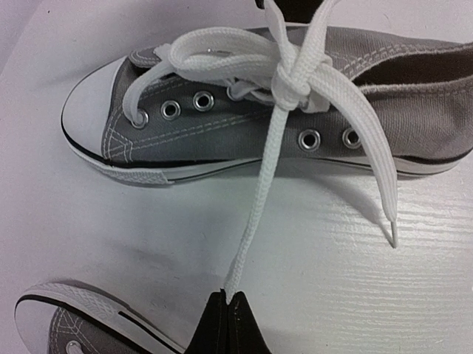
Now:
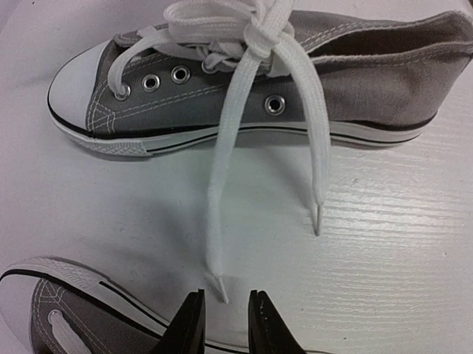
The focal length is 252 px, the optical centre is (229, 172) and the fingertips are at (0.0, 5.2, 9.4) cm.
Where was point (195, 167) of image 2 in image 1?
[220, 196]
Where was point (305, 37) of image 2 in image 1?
[344, 63]
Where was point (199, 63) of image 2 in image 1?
[223, 89]
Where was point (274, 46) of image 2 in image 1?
[312, 83]
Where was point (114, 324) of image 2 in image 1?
out of view
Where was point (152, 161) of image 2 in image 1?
[174, 188]
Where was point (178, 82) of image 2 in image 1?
[201, 109]
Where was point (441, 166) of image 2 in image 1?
out of view
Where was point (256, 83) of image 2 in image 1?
[289, 118]
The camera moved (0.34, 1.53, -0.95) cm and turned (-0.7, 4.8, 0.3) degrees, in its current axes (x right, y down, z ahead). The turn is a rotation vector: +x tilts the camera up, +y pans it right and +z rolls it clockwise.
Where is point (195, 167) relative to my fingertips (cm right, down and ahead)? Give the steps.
In image 1: (220, 196)
Lens distortion: small
Corrected for the turn = (220, 196) rotated by (0.7, -4.8, -0.3) degrees = (199, 193)
Parallax in y = 193 - 167 = 26 px
Pixels from centre = 193 - 172 = 21 px
Depth = (focal length * move down - pixels from centre * move ahead) / parallax = (252 * 1.53 - 21 * (-0.95)) / 26 = (385.56 - (-19.95)) / 26 = 405.51 / 26 = 15.6 cm
Right of the camera = (x - centre x) * depth / focal length = (195 - 229) * 15.6 / 252 = -2.1 cm
Down from the camera = (y - centre y) * depth / focal length = (167 - 172) * 15.6 / 252 = -0.3 cm
From the fingertips = (right, down, depth) - fingertips = (-2.1, -0.3, 15.6) - (0.0, 5.2, 9.4) = (-2.1, -5.5, 6.2) cm
Between the fingers? no
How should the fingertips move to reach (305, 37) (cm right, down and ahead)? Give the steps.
In image 1: (344, 63)
Lens distortion: too large to triangulate
Depth by eye ≈ 9.4 cm
Right of the camera ≈ 3.2 cm
Down from the camera ≈ -5.8 cm
From the fingertips = (right, down, depth) - fingertips = (3.2, -5.8, 9.4) - (0.0, 5.2, 9.4) = (3.2, -11.0, 0.0) cm
Between the fingers? no
